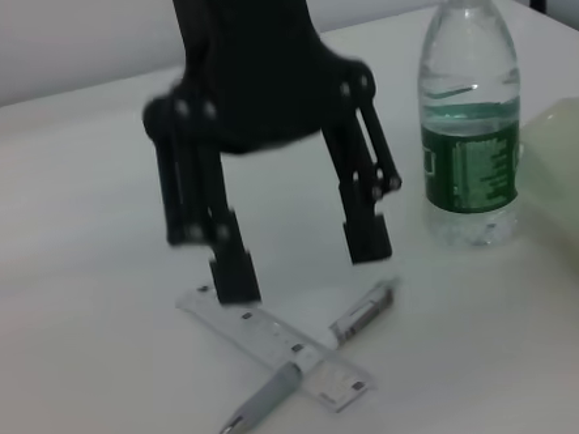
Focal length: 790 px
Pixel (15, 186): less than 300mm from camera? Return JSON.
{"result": false}
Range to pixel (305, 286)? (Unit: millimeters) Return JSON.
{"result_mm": 488}
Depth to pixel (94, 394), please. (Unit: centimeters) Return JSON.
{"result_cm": 43.8}
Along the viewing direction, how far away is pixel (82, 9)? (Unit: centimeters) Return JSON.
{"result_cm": 81.1}
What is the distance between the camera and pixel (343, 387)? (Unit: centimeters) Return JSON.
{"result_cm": 40.0}
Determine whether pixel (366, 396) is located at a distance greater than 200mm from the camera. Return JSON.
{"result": true}
